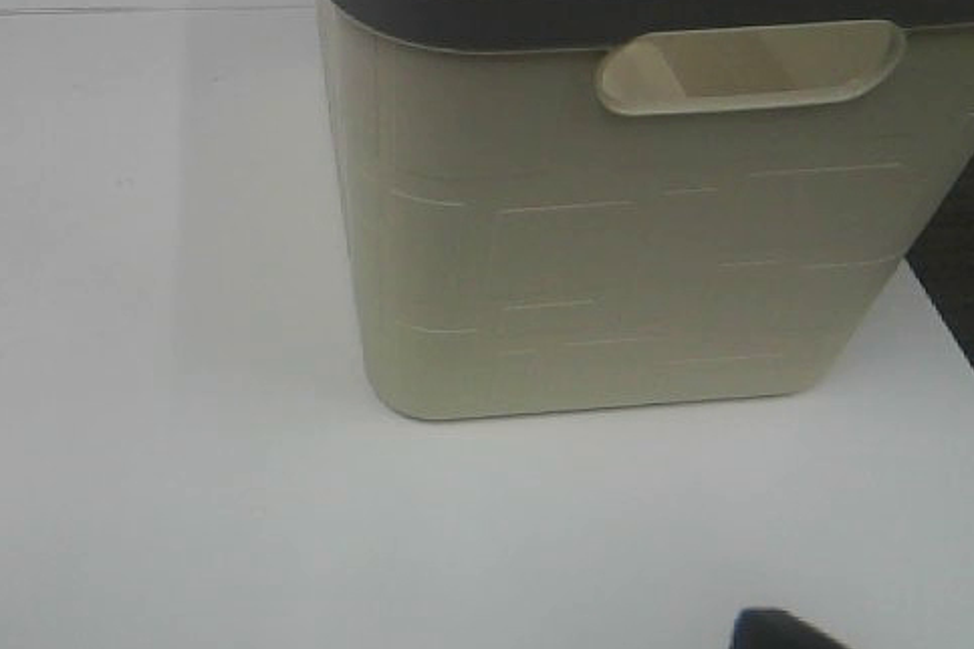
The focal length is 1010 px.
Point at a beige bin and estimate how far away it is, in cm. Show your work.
Location: (632, 192)
Edges: (343, 195), (942, 195)
Size in pixels = 942 − 343 = 599 px
Actual size ≈ 21.2 cm
Depth = focal length × actual size ÷ size in pixels = 1010 × 21.2 ÷ 599 = 35.7 cm
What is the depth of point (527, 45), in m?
0.288
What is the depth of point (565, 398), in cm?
44.4
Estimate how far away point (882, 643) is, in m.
0.390
